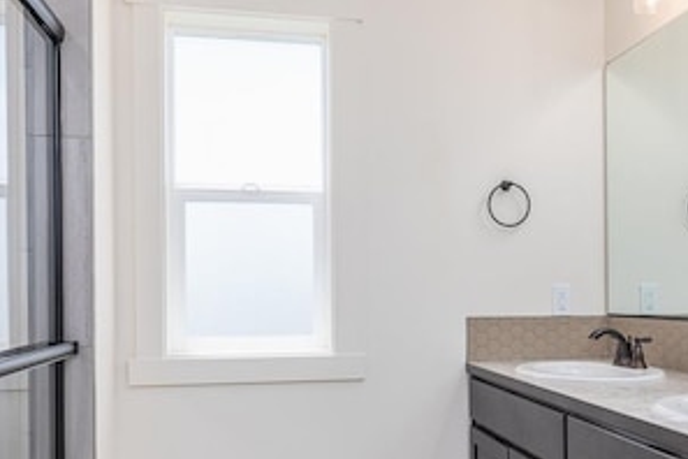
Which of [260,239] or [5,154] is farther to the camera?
[260,239]

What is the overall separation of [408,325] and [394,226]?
37cm

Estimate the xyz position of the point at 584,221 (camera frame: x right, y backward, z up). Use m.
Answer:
(0.93, -2.64, 0.03)

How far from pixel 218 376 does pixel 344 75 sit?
1148 mm

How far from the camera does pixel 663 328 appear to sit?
7.57 feet

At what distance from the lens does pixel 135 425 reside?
2.38 metres

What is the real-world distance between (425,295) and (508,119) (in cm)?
73

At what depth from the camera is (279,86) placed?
2625 millimetres

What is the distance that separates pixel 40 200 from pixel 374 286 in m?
1.10

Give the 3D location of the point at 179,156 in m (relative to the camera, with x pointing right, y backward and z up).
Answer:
(-0.56, -2.54, 0.24)

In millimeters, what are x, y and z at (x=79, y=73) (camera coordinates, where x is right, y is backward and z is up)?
(-767, -2201, 448)

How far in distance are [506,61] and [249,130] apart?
99 centimetres

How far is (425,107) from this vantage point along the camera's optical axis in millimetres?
2603

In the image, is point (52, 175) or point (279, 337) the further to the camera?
point (279, 337)

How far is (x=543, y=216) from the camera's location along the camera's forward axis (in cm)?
262

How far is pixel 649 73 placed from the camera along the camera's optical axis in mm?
2441

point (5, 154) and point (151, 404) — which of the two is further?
point (151, 404)

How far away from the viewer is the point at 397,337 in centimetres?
252

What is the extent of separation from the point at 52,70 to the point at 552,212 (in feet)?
5.71

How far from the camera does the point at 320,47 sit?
105 inches

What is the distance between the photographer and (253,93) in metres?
2.61
